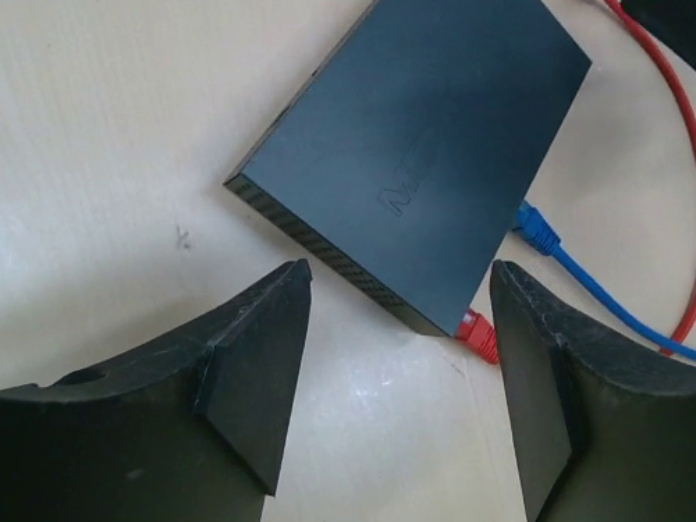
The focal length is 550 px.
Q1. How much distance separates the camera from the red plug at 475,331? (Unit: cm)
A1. 22.7

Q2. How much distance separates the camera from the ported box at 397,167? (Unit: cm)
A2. 20.3

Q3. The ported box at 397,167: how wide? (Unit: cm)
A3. 9.8

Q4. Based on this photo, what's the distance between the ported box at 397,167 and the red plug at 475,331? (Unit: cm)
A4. 7.7

